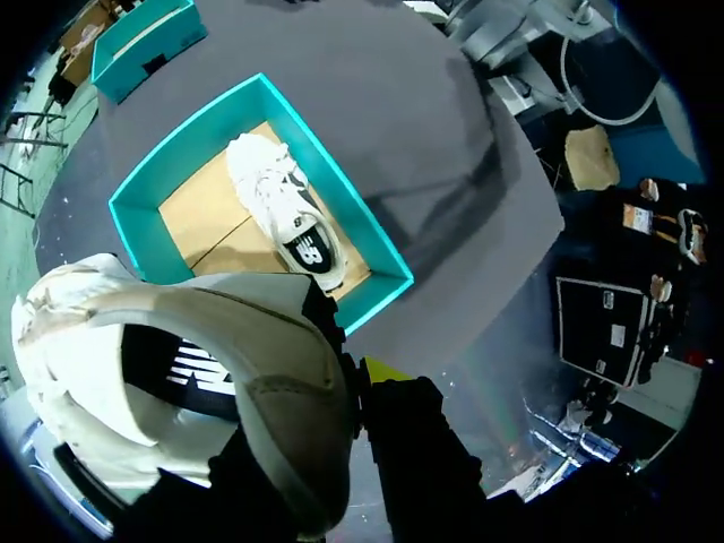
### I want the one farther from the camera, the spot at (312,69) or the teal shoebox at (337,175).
spot at (312,69)

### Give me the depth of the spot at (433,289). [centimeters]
46.9

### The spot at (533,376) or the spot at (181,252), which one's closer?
spot at (181,252)

